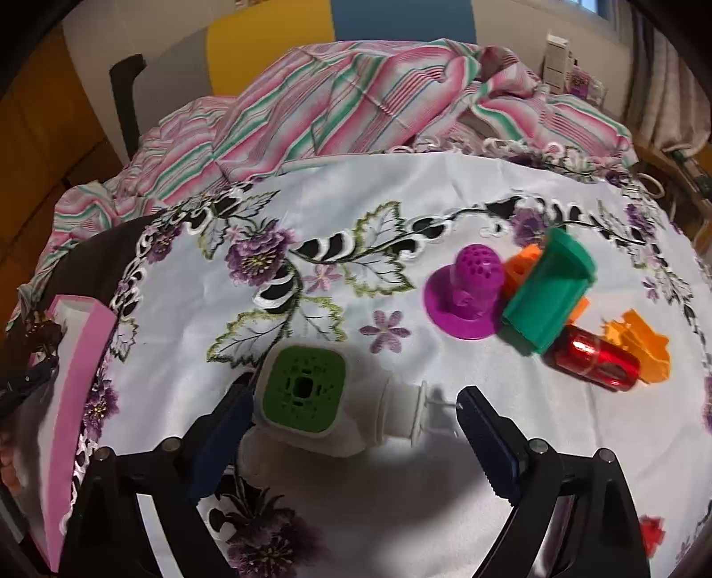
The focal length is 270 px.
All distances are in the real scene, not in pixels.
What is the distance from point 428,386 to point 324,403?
0.204 feet

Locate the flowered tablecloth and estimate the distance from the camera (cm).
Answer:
[356, 222], 21.2 cm

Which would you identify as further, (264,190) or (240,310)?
(264,190)

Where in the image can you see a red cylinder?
(592, 360)

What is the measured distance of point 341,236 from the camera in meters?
0.21

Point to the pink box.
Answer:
(84, 387)

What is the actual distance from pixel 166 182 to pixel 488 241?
58.1 centimetres

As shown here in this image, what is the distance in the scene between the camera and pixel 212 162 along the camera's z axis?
42.1 centimetres

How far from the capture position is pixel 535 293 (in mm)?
127

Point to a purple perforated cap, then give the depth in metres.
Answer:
(471, 285), 0.135 metres

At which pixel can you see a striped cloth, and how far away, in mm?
[356, 102], 317 mm

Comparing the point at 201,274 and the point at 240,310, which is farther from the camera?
the point at 201,274

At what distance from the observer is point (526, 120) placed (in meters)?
0.23

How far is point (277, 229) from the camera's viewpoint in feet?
0.73

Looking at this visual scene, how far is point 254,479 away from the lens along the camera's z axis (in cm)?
12.3

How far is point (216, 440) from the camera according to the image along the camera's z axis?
0.07 metres

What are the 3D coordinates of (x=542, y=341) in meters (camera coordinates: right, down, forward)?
(0.105, 0.017, 0.126)

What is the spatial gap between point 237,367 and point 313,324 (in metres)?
0.06

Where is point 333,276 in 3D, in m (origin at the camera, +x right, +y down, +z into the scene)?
(-0.014, -0.024, 0.188)

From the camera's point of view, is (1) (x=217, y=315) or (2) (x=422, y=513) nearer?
(2) (x=422, y=513)

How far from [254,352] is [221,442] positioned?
0.299ft

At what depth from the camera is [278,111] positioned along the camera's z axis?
38.2 cm

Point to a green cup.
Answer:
(552, 294)
